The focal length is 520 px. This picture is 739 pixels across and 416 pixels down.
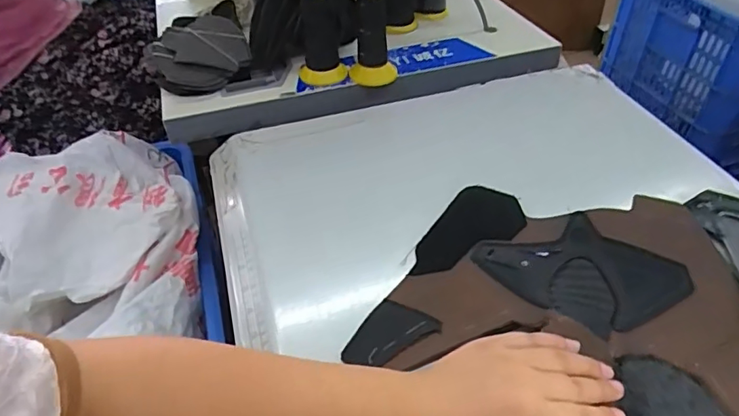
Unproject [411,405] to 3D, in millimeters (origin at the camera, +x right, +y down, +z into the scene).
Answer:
(26, 120, 317)

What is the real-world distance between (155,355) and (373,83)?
0.434 m

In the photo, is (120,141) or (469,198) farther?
(120,141)

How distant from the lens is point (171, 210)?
0.641 meters

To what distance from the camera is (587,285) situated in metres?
0.417

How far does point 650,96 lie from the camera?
1.249 m

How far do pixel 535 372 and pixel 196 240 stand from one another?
0.455m

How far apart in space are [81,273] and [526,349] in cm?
50.7

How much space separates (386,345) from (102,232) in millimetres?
424

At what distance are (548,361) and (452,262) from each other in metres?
0.136

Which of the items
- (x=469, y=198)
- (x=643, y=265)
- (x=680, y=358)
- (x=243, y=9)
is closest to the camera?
(x=680, y=358)

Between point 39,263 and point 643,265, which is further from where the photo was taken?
point 39,263

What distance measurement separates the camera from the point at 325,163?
0.629 meters

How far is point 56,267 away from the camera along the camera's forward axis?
604 mm

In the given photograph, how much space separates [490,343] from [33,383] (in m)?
0.264

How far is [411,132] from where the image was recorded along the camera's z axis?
0.625 metres

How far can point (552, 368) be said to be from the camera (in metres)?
0.333

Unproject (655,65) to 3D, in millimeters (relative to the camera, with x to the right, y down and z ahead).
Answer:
(675, -336, 1189)

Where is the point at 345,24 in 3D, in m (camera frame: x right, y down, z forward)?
(-0.030, -0.229, 0.643)

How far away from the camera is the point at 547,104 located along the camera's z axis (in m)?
0.649

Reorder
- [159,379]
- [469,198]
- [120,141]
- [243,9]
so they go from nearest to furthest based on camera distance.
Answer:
[159,379], [469,198], [120,141], [243,9]

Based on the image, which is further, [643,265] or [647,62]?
[647,62]

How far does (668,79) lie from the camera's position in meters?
1.156
